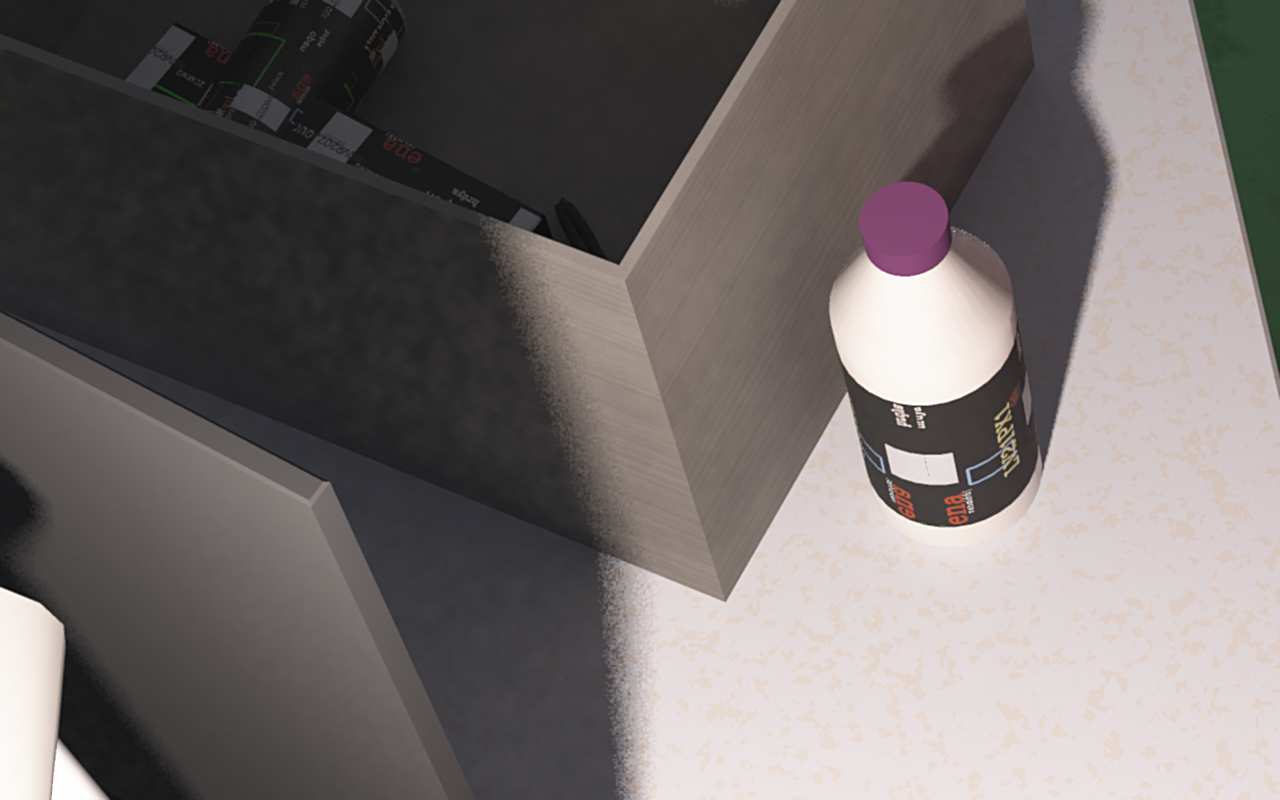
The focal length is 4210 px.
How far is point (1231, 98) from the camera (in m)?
2.391
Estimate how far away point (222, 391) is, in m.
1.627
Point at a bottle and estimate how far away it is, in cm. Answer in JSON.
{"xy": [935, 373], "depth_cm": 144.4}
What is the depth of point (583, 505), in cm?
154.0
